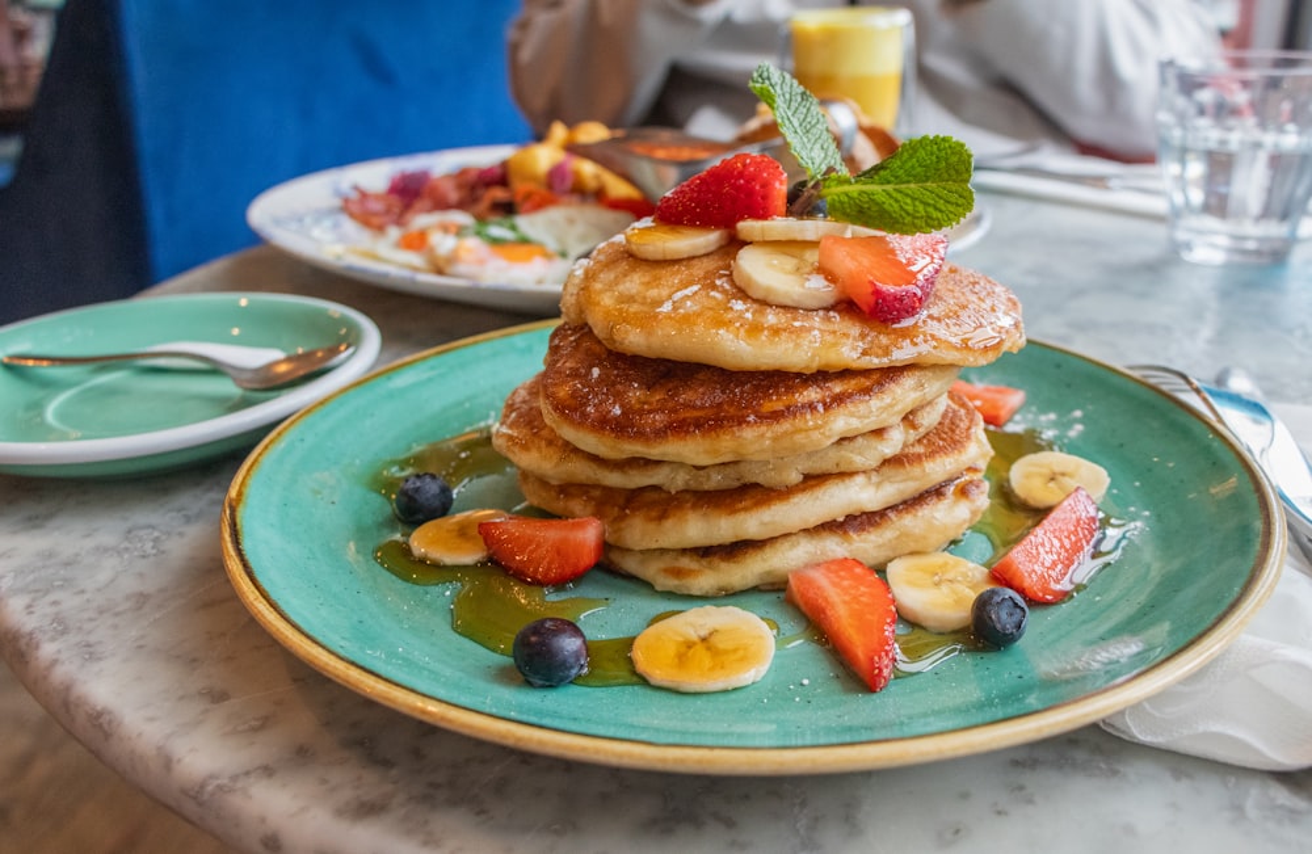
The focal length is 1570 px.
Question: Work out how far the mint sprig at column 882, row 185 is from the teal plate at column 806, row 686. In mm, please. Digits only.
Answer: 138

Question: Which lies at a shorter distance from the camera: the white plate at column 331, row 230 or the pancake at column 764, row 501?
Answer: pancake

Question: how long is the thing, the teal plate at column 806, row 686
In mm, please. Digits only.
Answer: 232

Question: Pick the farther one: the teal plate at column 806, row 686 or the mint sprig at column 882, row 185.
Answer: mint sprig

